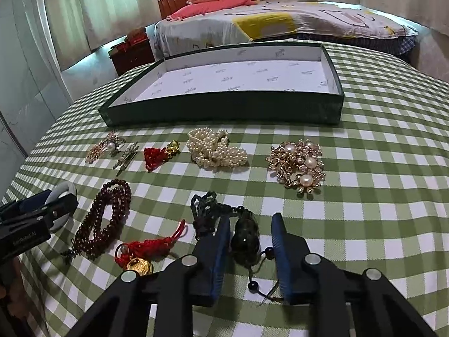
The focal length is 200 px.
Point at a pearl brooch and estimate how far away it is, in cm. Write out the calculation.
Location: (208, 146)
Edge pixels: (187, 147), (236, 147)
Apparent size = 236 - 187 = 49 px
Actual size: about 4.3 cm
Distance from the camera = focal length * actual size / apparent size = 200 * 4.3 / 49 = 17.6 cm
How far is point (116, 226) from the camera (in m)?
0.13
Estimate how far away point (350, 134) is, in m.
0.18
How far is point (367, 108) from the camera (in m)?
0.20
